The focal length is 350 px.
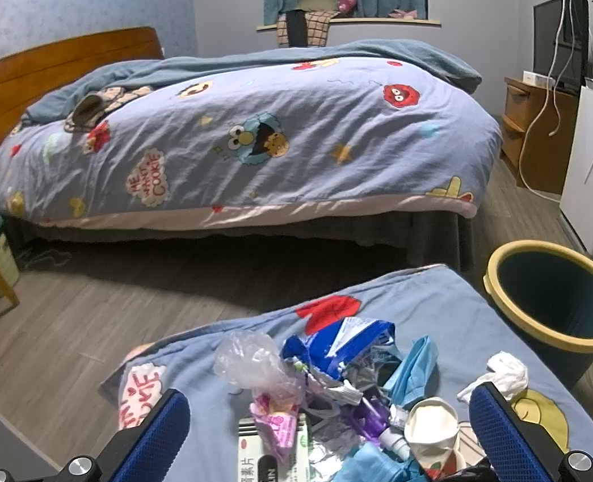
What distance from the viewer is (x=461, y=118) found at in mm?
561

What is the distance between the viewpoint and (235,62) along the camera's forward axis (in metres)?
1.00

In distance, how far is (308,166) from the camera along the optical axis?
0.71 m

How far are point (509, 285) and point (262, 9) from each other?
10.740ft

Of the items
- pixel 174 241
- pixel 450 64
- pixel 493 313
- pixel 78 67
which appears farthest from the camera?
pixel 78 67

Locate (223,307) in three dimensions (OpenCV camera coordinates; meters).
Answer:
(-0.188, 0.165, 0.867)

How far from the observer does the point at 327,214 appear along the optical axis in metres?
0.69

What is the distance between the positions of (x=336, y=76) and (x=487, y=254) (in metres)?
0.68

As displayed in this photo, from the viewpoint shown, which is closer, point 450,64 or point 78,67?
point 450,64

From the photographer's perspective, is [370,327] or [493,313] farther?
[493,313]

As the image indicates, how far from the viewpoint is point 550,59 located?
1294 mm

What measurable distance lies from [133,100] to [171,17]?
2359 millimetres

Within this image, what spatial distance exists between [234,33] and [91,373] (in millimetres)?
3267

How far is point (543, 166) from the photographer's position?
1279mm

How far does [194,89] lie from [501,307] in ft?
2.94

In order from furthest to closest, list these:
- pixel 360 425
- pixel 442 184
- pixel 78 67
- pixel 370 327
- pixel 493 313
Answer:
pixel 78 67 → pixel 442 184 → pixel 493 313 → pixel 370 327 → pixel 360 425

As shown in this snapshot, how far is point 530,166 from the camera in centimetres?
131.1

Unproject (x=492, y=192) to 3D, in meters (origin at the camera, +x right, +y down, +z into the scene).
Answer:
(0.837, -0.238, 1.343)

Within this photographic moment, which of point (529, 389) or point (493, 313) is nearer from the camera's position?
point (529, 389)

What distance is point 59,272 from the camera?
114.5 cm

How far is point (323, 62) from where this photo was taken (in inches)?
31.96

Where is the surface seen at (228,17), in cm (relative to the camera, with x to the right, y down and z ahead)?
(-71.2, -221.7, 290.2)

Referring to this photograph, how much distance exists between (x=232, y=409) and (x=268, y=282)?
58.2 cm
